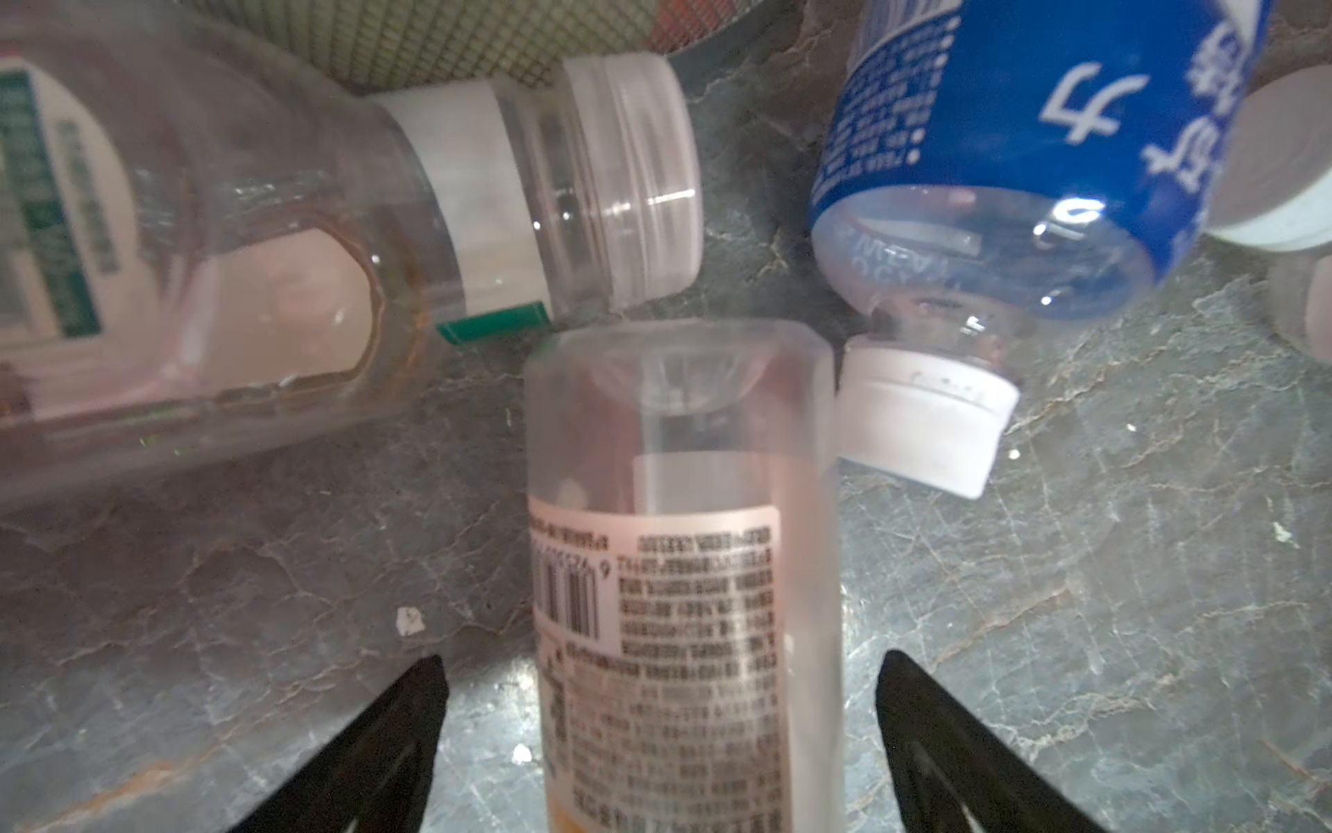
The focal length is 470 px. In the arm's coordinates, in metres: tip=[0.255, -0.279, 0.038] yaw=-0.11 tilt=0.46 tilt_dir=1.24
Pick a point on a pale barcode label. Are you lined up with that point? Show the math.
Pale barcode label: at (667, 653)
Spot straight below the gripper: (657, 684)
Error right in the picture ≈ -0.001 m
Error up in the picture ≈ 0.019 m
Picture right, in the arm's axes = (cos(yaw), sin(yaw)) = (cos(-0.11), sin(-0.11)) = (0.994, -0.110)
Picture up, in the arm's axes = (-sin(yaw), cos(yaw)) = (0.110, 0.994)
Move = error right × picture right + error up × picture up = -0.001 × (0.994, -0.110) + 0.019 × (0.110, 0.994) = (0.001, 0.019) m
Target = tip + move = (0.255, -0.279) + (0.001, 0.019) = (0.256, -0.260) m
Distance to move = √(0.001² + 0.019²) = 0.019 m
Lined up (within 0.02 m)? 0.019 < 0.02, so yes
